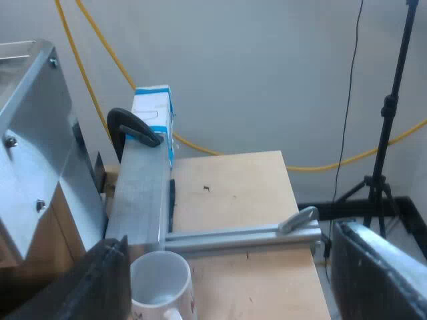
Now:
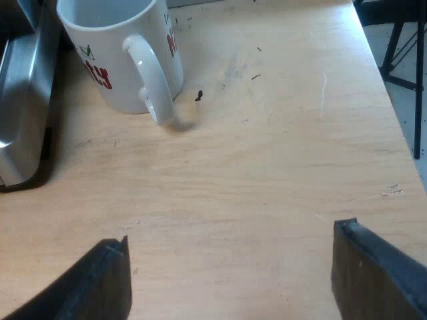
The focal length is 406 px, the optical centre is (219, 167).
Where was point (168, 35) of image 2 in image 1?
[191, 301]
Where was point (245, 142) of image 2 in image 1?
out of view
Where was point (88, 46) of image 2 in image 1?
[141, 313]
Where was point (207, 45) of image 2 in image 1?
[214, 292]
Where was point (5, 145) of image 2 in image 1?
out of view
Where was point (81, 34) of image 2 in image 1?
[138, 307]
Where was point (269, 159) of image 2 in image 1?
out of view
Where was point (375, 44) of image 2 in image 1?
hidden
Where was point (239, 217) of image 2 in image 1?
out of view
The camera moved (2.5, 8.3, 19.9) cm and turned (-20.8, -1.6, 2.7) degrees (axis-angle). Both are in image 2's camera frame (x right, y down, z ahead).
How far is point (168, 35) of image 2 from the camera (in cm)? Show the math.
Match in image 1: (191, 301)
Lens distortion: small
Without the rotation = (191, 301) rotated by (20.8, 1.6, -2.7) degrees = (206, 150)
Shift in y = 150 − 35 = 115 px
Pixels from centre = 150 − 167 = -17 px
Depth = (focal length × move down − pixels from centre × move ahead) ÷ shift = (406 × 8.3 − (-17) × 19.9) ÷ 115 = (3369.8 − (-338.3)) ÷ 115 = 3708.1 ÷ 115 = 32.2 cm
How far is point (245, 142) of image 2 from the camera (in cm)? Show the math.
Match in image 1: out of view, so can't triangulate
Depth ≈ 34.1 cm
